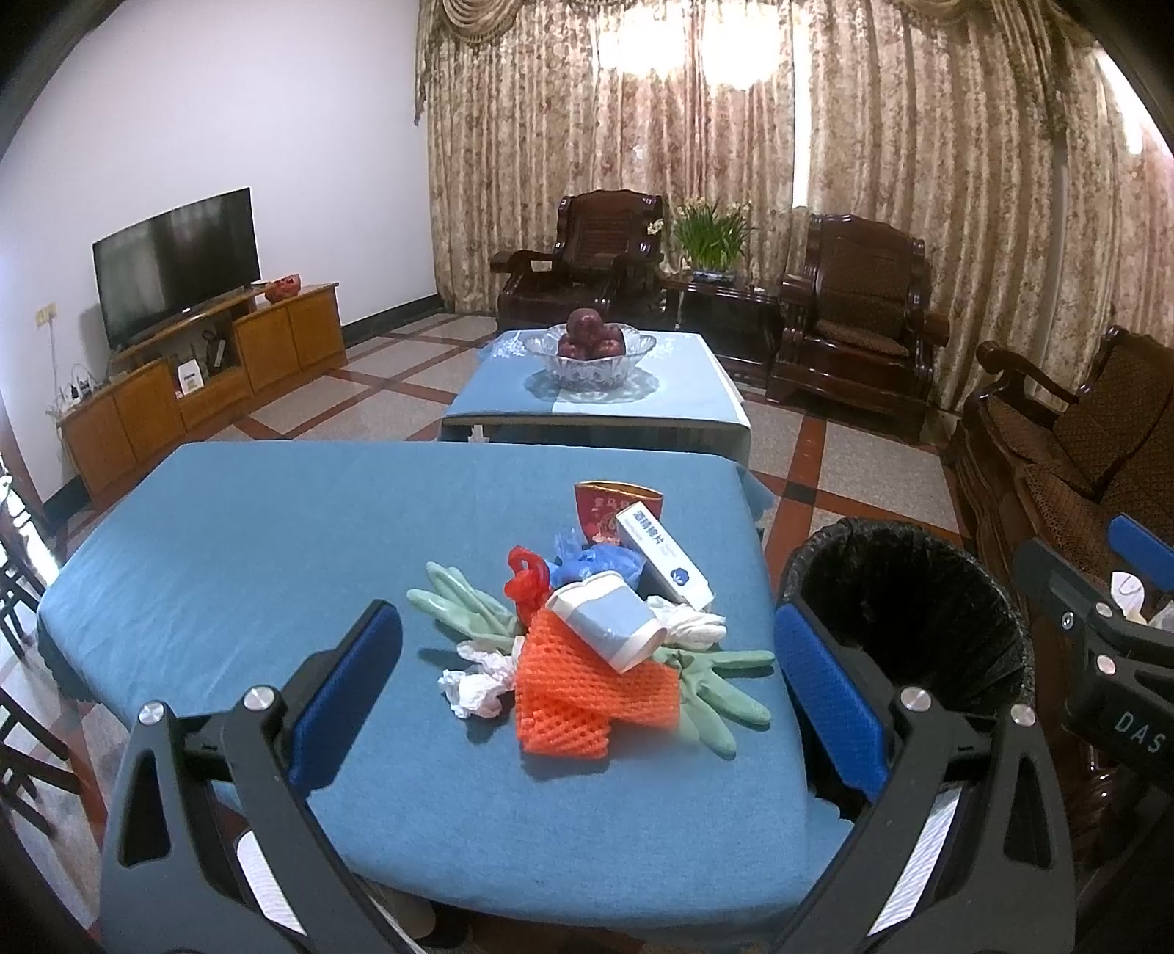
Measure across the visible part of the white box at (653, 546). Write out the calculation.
True span ≈ 12.7 cm
Endpoints: (622, 510), (706, 610)
Span in the image = √((706 - 622)² + (610 - 510)²) = 131 px
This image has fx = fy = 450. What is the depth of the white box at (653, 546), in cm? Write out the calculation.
Depth = focal length × true span / span in the image = 450 × 12.7 / 131 = 43.6 cm
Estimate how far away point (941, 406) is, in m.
2.17
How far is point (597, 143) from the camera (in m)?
2.46
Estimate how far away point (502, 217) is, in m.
3.14
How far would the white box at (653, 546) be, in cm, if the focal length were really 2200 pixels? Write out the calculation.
Depth = focal length × true span / span in the image = 2200 × 12.7 / 131 = 213.3 cm
